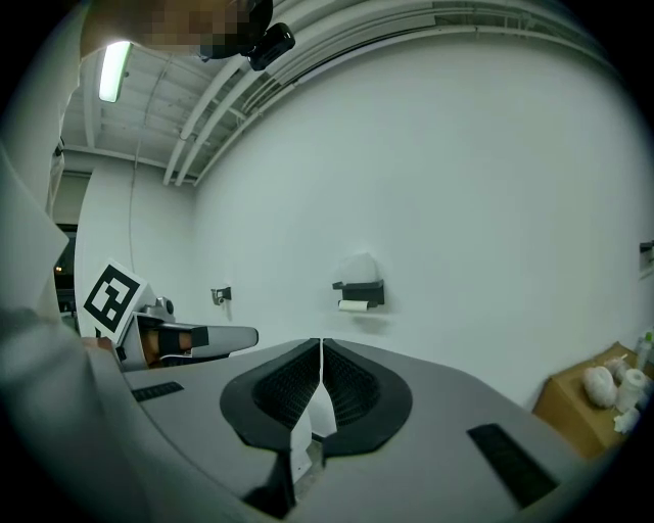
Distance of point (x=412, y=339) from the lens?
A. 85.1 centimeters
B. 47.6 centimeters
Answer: B. 47.6 centimeters
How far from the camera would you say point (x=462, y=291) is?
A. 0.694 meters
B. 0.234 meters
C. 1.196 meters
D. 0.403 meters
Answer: D. 0.403 meters
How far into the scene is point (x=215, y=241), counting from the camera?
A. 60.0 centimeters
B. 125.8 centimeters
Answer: B. 125.8 centimeters
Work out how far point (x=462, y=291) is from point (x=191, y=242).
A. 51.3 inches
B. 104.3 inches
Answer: B. 104.3 inches
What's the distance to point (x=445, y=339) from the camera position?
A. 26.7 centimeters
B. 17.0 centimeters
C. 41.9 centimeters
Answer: C. 41.9 centimeters
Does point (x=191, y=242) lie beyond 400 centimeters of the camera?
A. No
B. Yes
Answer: A. No
